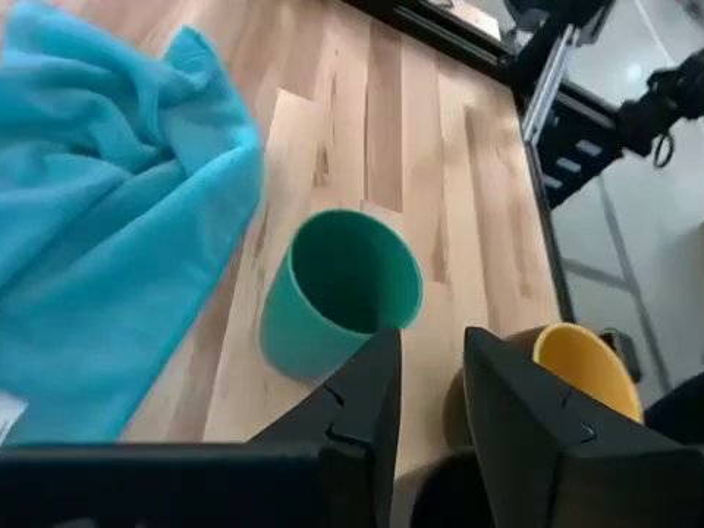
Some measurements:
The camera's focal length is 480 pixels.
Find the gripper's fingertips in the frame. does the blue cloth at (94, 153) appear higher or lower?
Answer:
In the frame, the blue cloth at (94, 153) appears higher than the gripper's fingertips.
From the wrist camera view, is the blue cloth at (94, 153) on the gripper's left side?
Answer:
yes
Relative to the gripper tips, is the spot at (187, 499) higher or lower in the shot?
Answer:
In the shot, the spot at (187, 499) appears lower than the gripper tips.
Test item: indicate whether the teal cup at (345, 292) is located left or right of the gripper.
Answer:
It's left for the teal cup at (345, 292).
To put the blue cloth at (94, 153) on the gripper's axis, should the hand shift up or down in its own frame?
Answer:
It's up.
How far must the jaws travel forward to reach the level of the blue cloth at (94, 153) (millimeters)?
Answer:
221 mm from the fingertips.
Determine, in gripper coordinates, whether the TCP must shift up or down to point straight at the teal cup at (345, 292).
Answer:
The gripper should go down.
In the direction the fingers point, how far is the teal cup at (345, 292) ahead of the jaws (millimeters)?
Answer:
197 mm from the fingertips.
